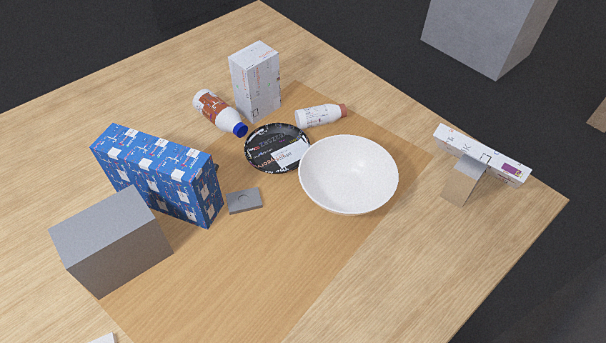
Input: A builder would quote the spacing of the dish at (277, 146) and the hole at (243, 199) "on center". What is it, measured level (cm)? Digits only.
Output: 13.3
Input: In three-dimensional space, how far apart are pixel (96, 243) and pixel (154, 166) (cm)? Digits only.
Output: 13.7
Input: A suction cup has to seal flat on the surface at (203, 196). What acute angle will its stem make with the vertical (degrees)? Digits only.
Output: 90
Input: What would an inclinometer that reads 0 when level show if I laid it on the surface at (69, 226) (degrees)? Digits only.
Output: 0
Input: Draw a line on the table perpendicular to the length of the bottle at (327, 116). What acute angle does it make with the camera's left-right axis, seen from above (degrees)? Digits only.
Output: 73
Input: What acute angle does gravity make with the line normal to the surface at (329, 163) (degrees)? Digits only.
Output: 41
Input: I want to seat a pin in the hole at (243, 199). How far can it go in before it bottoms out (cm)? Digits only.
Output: 0.3
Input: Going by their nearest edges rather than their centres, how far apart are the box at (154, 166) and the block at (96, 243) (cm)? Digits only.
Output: 2.1
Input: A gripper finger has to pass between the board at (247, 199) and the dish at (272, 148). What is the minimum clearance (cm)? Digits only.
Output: 3.2
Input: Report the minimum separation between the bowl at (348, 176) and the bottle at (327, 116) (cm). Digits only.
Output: 8.0
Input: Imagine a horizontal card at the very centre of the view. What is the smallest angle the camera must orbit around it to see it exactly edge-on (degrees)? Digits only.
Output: 52
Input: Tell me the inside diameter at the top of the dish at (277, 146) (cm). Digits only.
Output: 13.0
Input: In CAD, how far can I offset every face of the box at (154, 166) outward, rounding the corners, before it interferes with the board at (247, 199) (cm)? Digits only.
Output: 0.6
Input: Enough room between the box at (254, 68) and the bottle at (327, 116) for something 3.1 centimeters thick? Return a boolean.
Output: true
